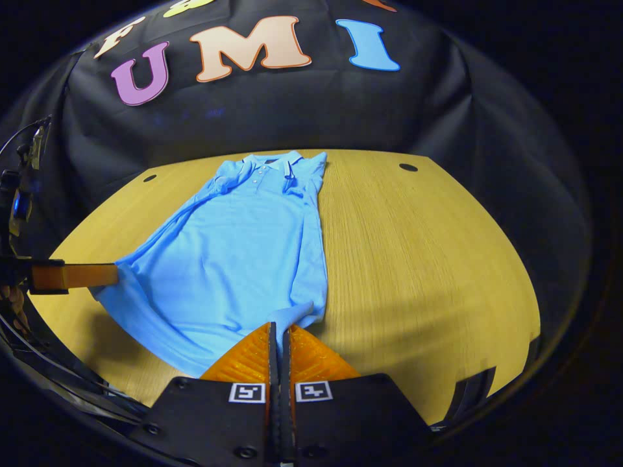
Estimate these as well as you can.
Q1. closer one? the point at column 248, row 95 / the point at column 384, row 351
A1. point at column 384, row 351

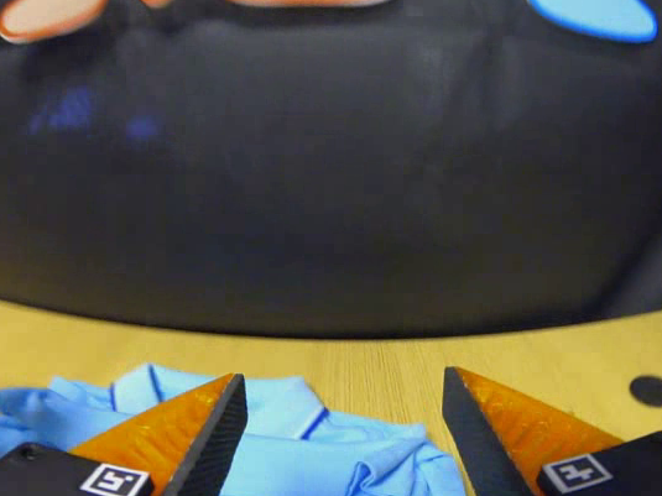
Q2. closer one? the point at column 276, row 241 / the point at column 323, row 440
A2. point at column 323, row 440

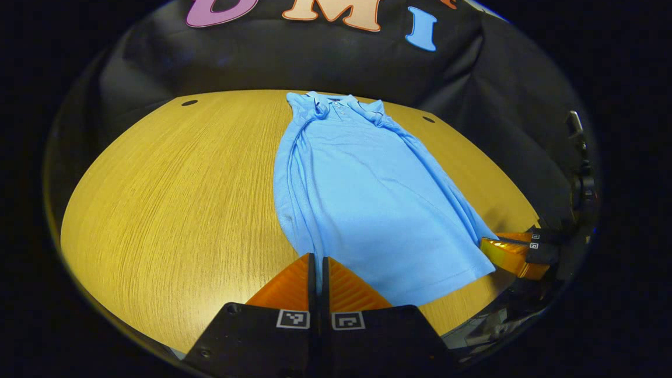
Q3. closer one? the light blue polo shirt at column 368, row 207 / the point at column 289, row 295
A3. point at column 289, row 295

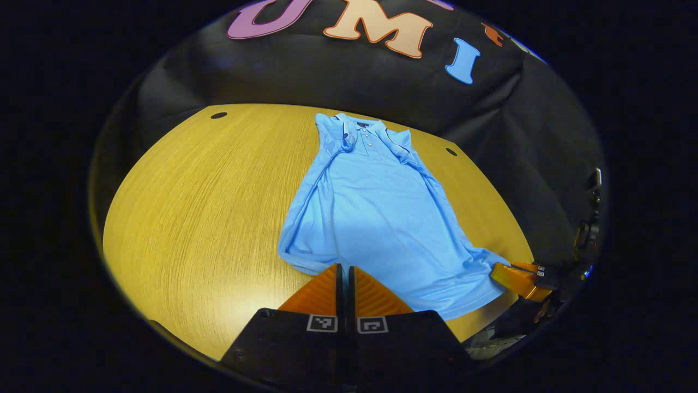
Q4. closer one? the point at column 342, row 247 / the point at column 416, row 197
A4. point at column 342, row 247

